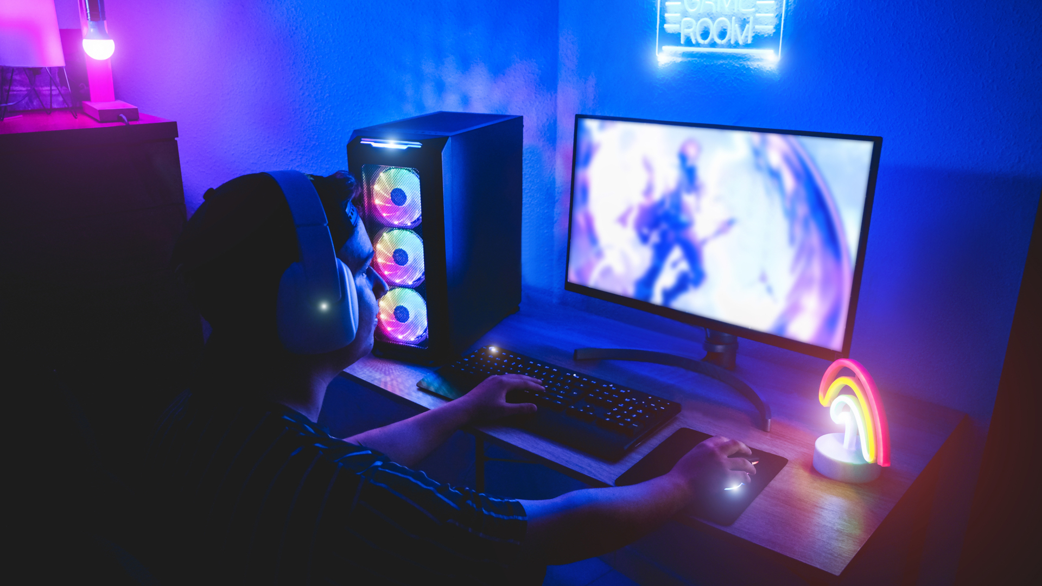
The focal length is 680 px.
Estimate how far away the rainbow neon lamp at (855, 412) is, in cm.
98.5
